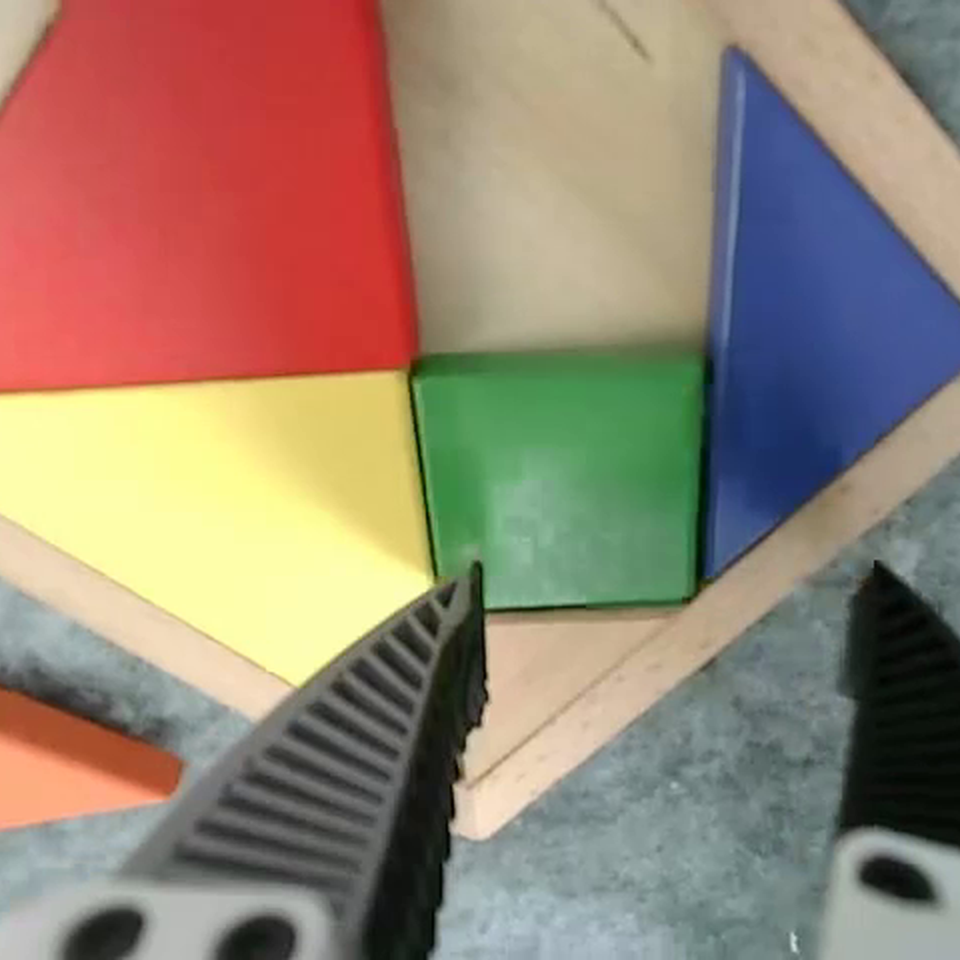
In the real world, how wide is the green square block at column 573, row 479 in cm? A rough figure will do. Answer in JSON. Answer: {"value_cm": 4}
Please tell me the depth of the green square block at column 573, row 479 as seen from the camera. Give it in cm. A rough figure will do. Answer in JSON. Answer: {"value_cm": 12}
